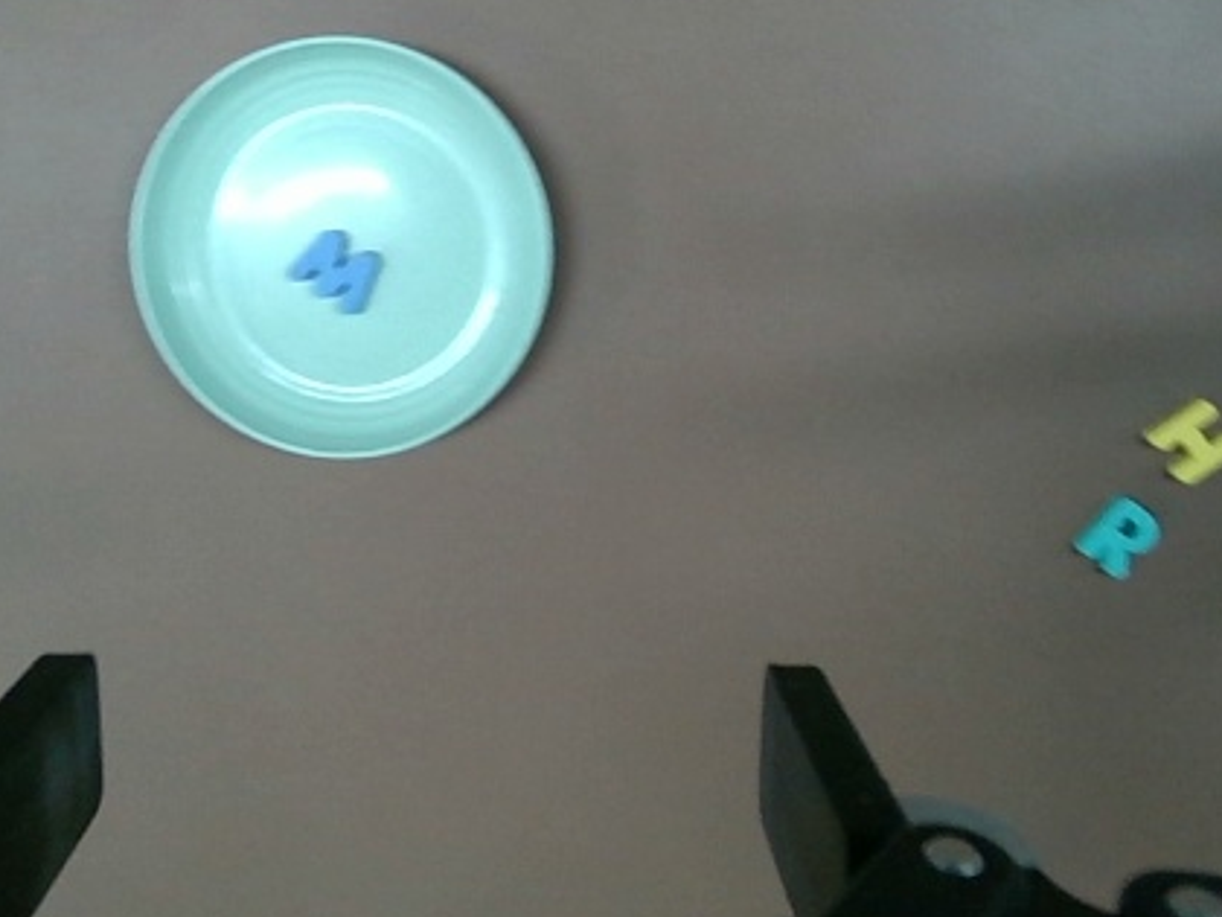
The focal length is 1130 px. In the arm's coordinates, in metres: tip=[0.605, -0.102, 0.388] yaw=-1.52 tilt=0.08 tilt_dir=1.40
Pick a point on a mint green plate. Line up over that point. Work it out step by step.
Mint green plate: at (437, 167)
Going straight down, the gripper lands at: (543, 363)
Gap right in the picture ≈ -0.049 m
Gap up in the picture ≈ 0.097 m
Picture right, in the arm's axes = (cos(yaw), sin(yaw)) = (cos(-1.52), sin(-1.52)) = (0.051, -0.999)
Picture up, in the arm's axes = (-sin(yaw), cos(yaw)) = (0.999, 0.051)
Move = gap right · picture right + gap up · picture up = -0.049 · (0.051, -0.999) + 0.097 · (0.999, 0.051) = (0.094, 0.054) m
Target = tip + move = (0.605, -0.102) + (0.094, 0.054) = (0.699, -0.048) m
Distance to move = √(0.094² + 0.054²) = 0.108 m
Already lined up (within 0.02 m)? 0.108 ≥ 0.02, so no
